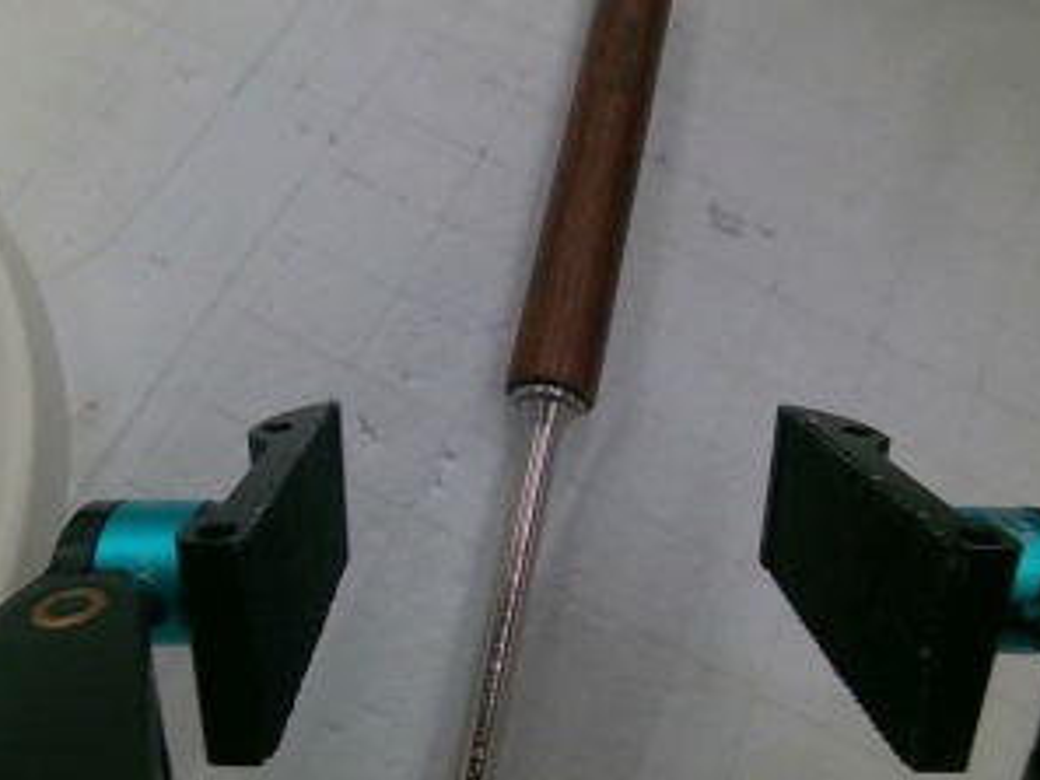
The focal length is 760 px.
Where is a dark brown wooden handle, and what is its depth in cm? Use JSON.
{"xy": [583, 232], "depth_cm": 14.7}
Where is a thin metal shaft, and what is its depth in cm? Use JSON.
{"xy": [548, 407], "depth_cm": 13.9}
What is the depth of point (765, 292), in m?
0.16
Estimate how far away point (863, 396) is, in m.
0.16
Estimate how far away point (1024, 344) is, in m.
0.17
